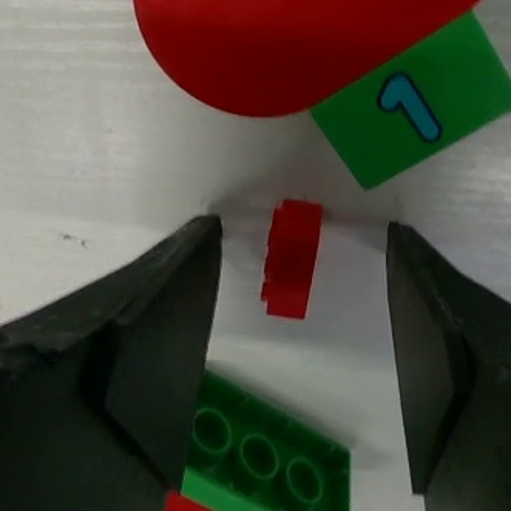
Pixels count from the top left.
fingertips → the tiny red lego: 0.009m
